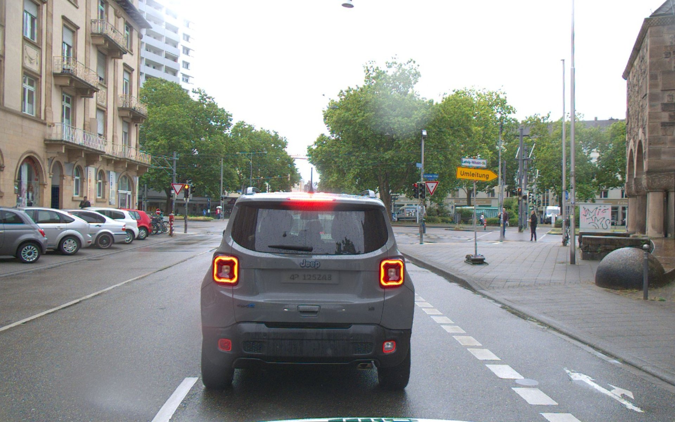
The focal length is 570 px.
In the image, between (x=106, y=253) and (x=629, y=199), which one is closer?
(x=106, y=253)

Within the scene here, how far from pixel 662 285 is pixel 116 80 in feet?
125

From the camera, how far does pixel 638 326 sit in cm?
782

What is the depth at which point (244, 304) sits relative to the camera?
434cm

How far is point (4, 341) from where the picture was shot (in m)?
6.80

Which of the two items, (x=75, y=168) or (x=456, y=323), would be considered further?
(x=75, y=168)

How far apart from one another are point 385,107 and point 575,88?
190 feet

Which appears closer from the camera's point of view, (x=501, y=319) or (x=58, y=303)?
(x=501, y=319)

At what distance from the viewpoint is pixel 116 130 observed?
40.6m

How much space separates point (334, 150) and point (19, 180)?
153ft

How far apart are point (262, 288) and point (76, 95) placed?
3377cm

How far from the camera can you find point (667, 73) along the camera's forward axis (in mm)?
16247

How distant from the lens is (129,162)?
136ft

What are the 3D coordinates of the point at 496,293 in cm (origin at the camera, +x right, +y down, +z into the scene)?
(303, 162, 1124)

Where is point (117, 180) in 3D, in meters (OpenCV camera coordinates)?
(-16.13, -1.83, 40.54)

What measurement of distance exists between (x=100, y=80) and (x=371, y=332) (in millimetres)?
38992

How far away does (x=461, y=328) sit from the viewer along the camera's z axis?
7762 millimetres

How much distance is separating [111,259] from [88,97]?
19183 millimetres

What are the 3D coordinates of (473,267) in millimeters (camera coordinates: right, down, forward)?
(3532, 1538, 15367)

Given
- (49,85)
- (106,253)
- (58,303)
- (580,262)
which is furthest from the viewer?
(49,85)

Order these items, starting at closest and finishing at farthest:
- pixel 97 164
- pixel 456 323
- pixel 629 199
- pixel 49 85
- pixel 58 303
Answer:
1. pixel 456 323
2. pixel 58 303
3. pixel 629 199
4. pixel 49 85
5. pixel 97 164

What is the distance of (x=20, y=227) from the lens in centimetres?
1610

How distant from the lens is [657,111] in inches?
644
